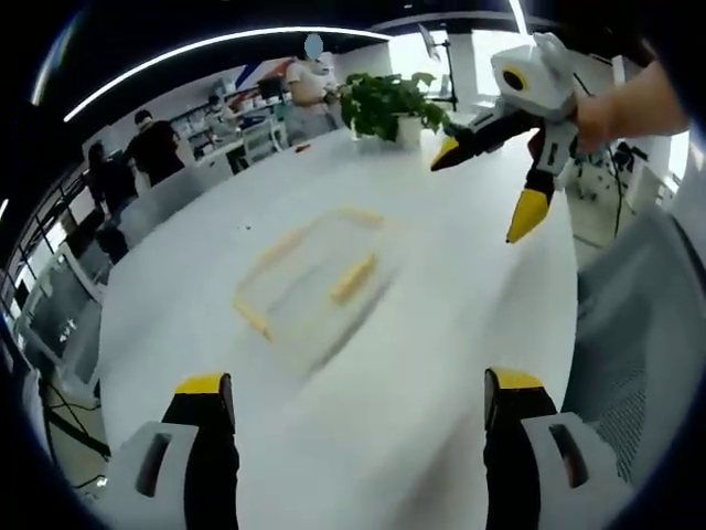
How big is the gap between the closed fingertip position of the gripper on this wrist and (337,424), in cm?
10.6

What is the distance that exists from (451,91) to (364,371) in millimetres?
2405

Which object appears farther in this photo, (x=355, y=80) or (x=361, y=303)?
(x=355, y=80)

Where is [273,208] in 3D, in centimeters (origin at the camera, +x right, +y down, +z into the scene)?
(-20.6, -13.9, 52.1)

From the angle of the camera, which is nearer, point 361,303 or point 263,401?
point 263,401

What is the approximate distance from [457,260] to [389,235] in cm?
11.4

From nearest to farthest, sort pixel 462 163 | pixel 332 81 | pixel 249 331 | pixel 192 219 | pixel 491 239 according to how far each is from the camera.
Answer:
pixel 249 331
pixel 491 239
pixel 462 163
pixel 192 219
pixel 332 81

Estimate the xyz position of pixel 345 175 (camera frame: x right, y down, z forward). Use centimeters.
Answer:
(-3.6, -24.5, 59.7)

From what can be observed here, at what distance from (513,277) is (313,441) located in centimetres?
29.7

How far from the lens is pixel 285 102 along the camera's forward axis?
10.699 ft

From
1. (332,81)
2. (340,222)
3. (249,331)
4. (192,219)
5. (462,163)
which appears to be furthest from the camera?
(332,81)

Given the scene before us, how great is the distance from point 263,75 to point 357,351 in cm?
594.1

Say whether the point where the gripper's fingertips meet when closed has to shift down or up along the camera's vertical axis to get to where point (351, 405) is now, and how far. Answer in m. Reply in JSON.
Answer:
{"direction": "down", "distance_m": 0.077}

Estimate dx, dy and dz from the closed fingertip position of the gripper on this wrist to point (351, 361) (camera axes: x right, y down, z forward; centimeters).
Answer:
(-0.5, 4.5, 9.8)

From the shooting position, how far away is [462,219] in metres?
0.37

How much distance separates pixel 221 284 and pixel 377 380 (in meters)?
0.30

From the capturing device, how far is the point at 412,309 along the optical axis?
257 millimetres

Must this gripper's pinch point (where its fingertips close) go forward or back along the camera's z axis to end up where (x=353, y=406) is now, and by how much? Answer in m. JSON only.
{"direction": "forward", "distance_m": 0.062}

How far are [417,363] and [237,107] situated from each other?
18.179 ft

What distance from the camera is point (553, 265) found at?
25.8 centimetres

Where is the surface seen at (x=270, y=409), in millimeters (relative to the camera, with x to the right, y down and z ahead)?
(-88, 142, 190)

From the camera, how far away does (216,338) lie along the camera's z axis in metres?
0.26

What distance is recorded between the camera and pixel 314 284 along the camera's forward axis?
0.31 m

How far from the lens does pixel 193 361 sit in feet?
0.78

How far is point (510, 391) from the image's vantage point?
0.237 ft

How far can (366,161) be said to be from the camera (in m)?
0.66

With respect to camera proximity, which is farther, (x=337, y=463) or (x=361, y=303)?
(x=361, y=303)
